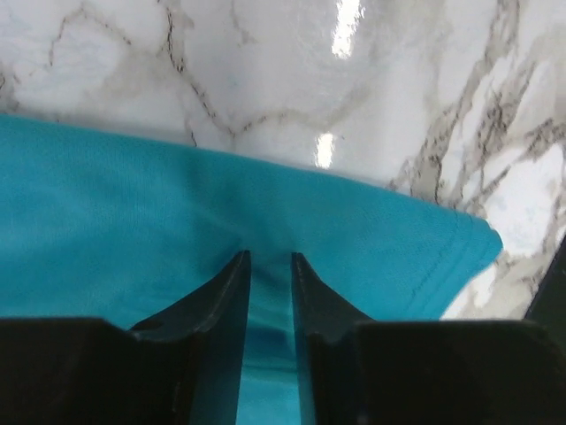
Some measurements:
Query: How far is the spot at pixel (335, 147) from where the picture was taken? No need to be exact. Reply in plain English.
Result: The image puts the spot at pixel (335, 147) at a depth of 14 cm.
Query: Give me the depth of the spot at pixel (185, 373). No need to be exact. Reply in plain English.
Result: From the viewpoint of this photo, the spot at pixel (185, 373) is 6 cm away.
Query: From where the camera sits, does the spot at pixel (546, 93) lie nearer than the spot at pixel (530, 282)? True or false?
Result: True
Query: Quick one: depth of the spot at pixel (298, 187)? No need to be exact. Reply in plain English.
Result: The image puts the spot at pixel (298, 187) at a depth of 14 cm.
Query: What's the spatial distance between the spot at pixel (298, 187) and the spot at pixel (72, 214)? No need to be exact. Reply in plain English.
Result: As the crow flies, the spot at pixel (298, 187) to the spot at pixel (72, 214) is 9 cm.
